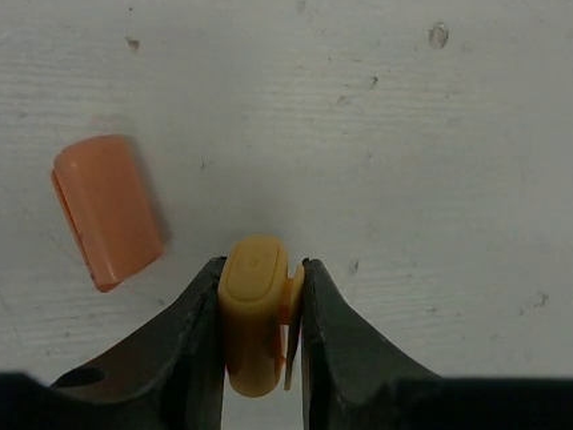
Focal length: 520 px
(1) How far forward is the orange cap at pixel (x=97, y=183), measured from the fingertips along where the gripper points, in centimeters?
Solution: 1.5 cm.
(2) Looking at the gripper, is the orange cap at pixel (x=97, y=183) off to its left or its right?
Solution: Left.
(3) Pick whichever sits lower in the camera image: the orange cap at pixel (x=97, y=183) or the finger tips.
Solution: The finger tips.
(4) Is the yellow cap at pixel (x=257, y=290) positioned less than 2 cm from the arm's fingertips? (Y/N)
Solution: N.
